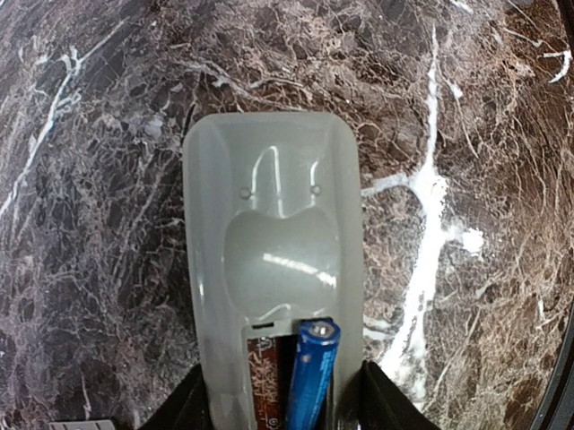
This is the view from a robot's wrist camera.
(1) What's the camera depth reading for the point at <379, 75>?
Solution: The point at <379, 75> sits about 138 millimeters away.
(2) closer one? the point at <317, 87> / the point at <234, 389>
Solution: It's the point at <234, 389>.
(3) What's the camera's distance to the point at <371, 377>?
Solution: The camera is 80 millimeters from the point at <371, 377>.
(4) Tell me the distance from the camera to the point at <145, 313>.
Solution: Somewhere near 128 millimeters.
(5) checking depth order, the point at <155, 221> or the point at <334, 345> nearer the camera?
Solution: The point at <334, 345> is nearer the lens.
